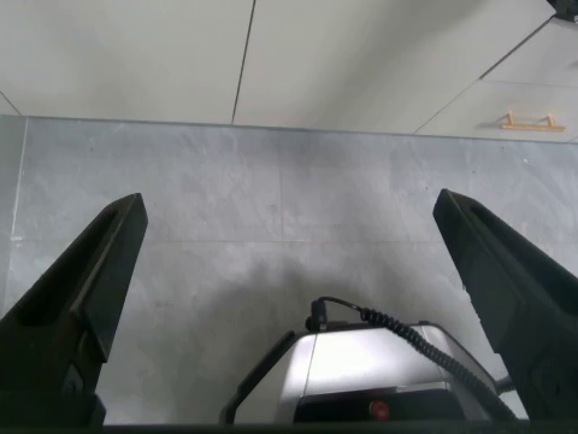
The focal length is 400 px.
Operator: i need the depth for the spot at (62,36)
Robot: 51.9 cm, roughly.
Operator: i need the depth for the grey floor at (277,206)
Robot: 89.6 cm, roughly.
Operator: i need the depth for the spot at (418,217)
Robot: 96.8 cm, roughly.
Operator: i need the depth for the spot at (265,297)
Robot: 83.9 cm, roughly.
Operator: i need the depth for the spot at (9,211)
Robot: 73.2 cm, roughly.
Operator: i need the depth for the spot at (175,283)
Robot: 80.6 cm, roughly.
